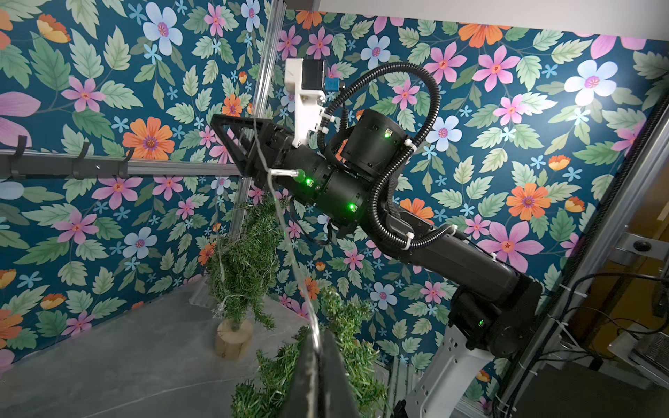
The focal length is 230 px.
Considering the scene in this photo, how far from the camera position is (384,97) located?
704mm

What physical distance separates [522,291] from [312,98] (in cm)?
37.5

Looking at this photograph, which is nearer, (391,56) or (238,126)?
(238,126)

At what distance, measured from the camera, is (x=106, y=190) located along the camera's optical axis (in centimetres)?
54.5

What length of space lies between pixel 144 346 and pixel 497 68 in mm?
1102

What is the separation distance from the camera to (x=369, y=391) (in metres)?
0.064

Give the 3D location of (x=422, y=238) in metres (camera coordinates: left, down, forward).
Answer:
(-0.122, 0.032, 0.287)

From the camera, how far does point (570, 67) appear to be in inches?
21.36

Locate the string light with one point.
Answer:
(282, 172)

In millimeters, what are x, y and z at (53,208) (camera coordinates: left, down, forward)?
(548, -5, 475)

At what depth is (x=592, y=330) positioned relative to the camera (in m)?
0.569

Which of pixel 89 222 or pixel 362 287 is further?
pixel 362 287

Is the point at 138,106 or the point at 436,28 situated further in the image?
the point at 436,28

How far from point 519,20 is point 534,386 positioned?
888 millimetres

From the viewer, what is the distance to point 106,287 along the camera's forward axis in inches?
24.20

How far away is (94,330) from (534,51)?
1.253m

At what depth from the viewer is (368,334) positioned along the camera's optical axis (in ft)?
2.731

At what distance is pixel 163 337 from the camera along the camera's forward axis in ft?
2.026
